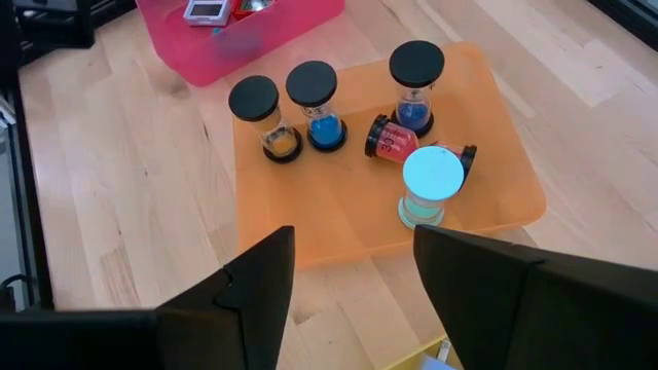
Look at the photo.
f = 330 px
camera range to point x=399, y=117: 360 mm
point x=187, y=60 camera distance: 393 mm
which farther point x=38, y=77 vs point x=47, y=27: point x=38, y=77
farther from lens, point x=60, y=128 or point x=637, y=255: point x=60, y=128
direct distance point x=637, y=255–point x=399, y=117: 249 mm
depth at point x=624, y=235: 301 mm
